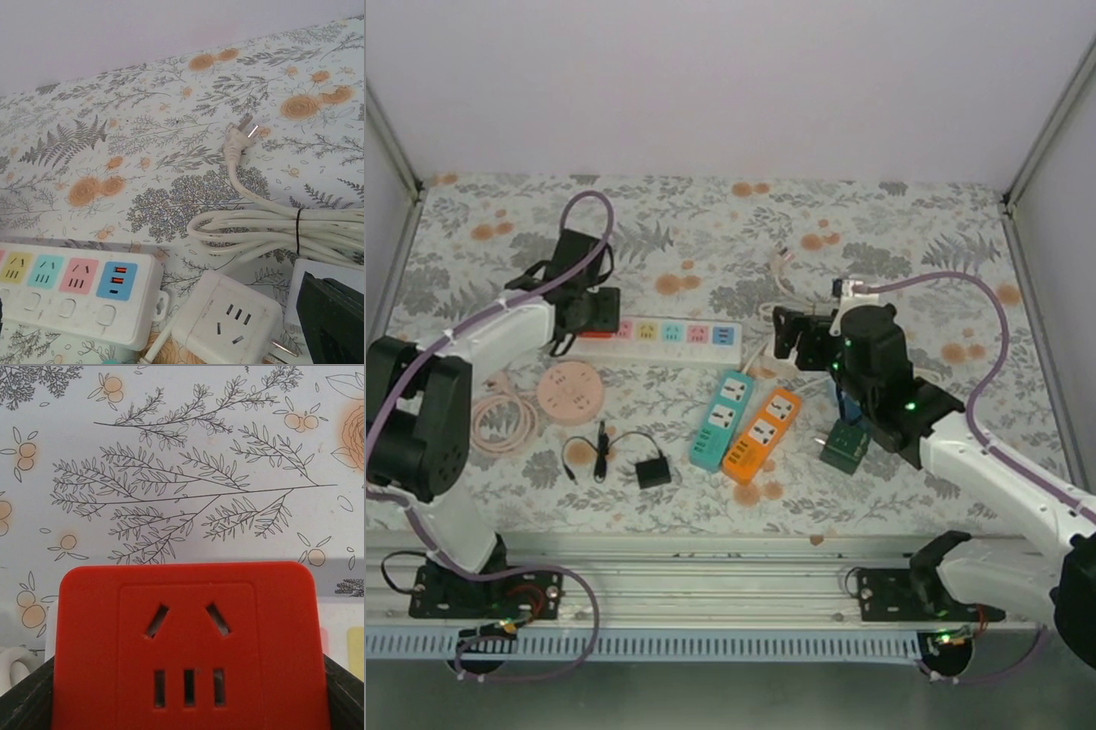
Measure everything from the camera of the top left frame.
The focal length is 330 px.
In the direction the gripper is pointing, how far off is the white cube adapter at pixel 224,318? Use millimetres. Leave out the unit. 86
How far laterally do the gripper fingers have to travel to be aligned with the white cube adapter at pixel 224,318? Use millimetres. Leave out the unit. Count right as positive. 46
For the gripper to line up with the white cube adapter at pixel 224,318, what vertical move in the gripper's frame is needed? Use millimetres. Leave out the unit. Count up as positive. -101
